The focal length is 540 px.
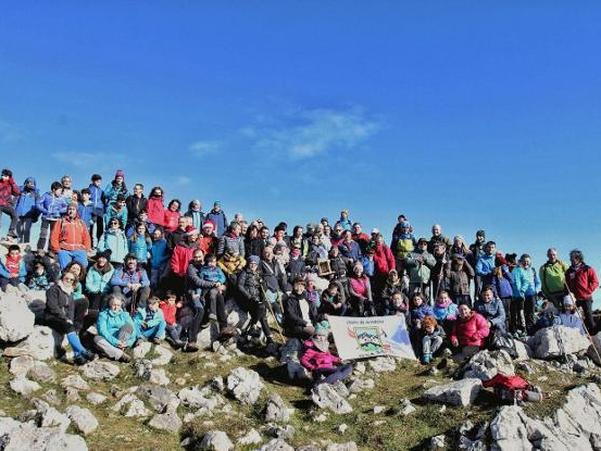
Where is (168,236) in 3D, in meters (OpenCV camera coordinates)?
(-4.46, 0.37, 18.53)

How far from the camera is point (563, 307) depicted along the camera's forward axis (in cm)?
1833

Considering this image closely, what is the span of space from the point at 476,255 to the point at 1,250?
17561mm

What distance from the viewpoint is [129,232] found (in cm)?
1822

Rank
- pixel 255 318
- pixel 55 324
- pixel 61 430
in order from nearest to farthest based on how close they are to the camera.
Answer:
pixel 61 430, pixel 55 324, pixel 255 318

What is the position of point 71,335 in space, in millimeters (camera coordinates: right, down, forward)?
(-5660, 2713, 13524)

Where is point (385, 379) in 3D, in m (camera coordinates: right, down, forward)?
(2.30, 4.19, 14.69)

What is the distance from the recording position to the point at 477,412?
1222cm

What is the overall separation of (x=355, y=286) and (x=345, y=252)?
3.22 m

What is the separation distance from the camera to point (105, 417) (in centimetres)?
1109

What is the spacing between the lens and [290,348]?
15.5m

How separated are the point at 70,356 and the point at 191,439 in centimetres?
465

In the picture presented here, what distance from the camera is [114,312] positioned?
562 inches

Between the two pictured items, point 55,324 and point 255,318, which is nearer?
point 55,324

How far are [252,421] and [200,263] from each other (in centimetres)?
586

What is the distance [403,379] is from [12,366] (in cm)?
970

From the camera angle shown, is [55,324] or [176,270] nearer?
[55,324]

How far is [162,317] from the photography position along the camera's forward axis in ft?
49.8

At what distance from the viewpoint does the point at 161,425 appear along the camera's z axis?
36.1 ft

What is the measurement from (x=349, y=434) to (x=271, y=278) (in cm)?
675

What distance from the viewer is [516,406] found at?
37.7ft

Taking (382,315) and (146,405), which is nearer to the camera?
(146,405)

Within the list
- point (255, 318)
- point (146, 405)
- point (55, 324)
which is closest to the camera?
point (146, 405)
